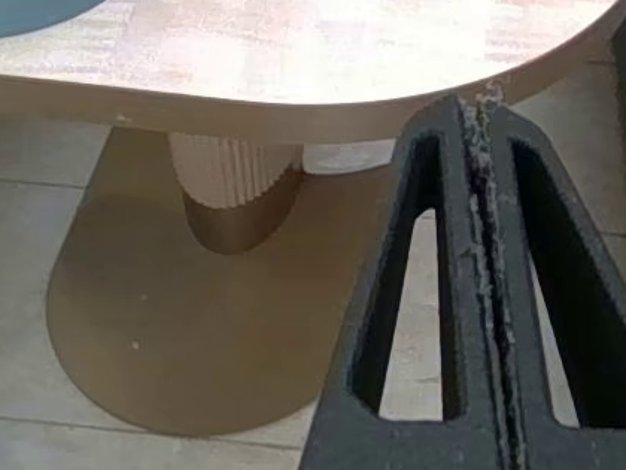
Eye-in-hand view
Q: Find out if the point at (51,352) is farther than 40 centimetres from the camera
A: Yes
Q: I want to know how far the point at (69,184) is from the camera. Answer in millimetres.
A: Approximately 1219 millimetres
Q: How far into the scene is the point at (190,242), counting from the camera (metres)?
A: Approximately 1.159 metres
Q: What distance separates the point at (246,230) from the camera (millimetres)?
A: Approximately 1137 millimetres
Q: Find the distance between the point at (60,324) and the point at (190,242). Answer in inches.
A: Approximately 6.8 inches
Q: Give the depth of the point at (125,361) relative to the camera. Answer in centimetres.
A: Approximately 106.5 centimetres
